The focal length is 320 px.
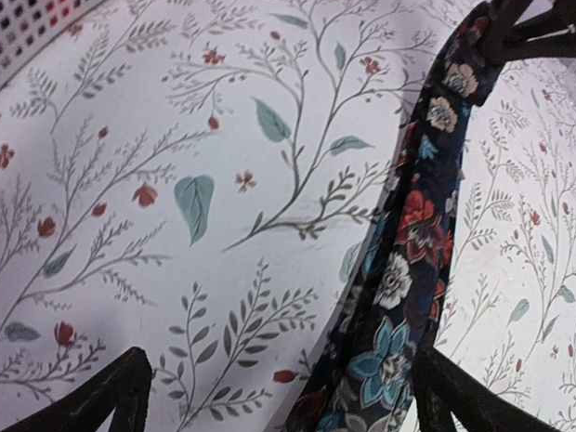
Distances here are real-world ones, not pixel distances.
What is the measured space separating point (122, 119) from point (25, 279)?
99 mm

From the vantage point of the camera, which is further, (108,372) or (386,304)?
(386,304)

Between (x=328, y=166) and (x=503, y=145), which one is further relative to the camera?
(x=503, y=145)

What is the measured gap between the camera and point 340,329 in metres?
0.14

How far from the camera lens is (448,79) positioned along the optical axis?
17.1cm

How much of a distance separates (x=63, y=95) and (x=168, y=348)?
0.517ft

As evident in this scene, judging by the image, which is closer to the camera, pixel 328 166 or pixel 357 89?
pixel 328 166

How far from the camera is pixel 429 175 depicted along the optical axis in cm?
15.8

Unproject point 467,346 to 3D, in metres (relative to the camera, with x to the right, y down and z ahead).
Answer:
(0.100, 0.073, 0.146)

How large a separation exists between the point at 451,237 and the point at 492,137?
10.6 centimetres

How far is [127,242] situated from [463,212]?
185mm

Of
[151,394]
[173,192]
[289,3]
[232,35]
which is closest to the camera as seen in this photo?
[151,394]

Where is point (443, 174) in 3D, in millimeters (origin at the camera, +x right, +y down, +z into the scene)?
(86, -23, 160)

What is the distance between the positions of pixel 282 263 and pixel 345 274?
3.0 centimetres

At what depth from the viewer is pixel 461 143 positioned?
0.564 feet

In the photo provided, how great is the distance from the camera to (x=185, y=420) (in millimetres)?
113

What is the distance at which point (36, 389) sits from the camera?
3.96 inches

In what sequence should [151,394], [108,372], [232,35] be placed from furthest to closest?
[232,35]
[151,394]
[108,372]

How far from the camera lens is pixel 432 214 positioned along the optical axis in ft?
0.49

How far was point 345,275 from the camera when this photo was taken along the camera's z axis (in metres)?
0.15

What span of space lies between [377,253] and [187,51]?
0.533ft

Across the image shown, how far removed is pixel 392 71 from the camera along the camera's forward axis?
20.0 centimetres

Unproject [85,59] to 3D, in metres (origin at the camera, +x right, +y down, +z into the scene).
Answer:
(-0.132, -0.101, 0.159)
